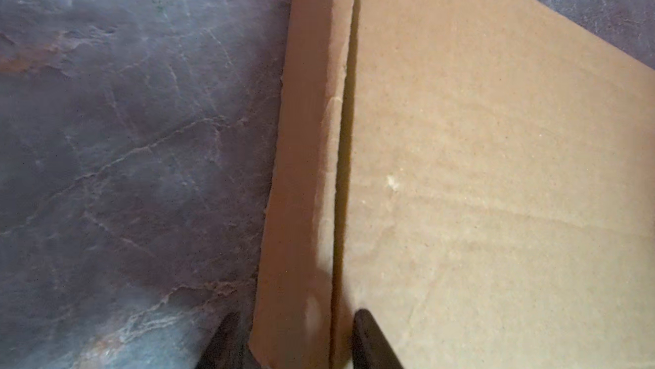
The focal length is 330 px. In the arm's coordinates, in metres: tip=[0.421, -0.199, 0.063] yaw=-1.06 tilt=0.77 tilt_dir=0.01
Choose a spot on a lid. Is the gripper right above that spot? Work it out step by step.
Lid: at (494, 153)
Where the gripper would land: (297, 327)
Offset right in the image ≈ 0.088 m
Offset up in the image ≈ 0.052 m
Image right, in the arm's axes = (cos(yaw), sin(yaw)) = (cos(-1.06), sin(-1.06)) = (0.489, -0.872)
Image up, in the arm's axes = (-sin(yaw), cos(yaw)) = (0.872, 0.489)
Move = offset right × image right + offset up × image up = 0.088 × (0.489, -0.872) + 0.052 × (0.872, 0.489) = (0.088, -0.051) m
New position = tip + move = (0.421, -0.199) + (0.088, -0.051) = (0.509, -0.250) m
Distance to move = √(0.088² + (-0.051)²) = 0.102 m
Lined up (within 0.02 m)? 0.102 ≥ 0.02, so no
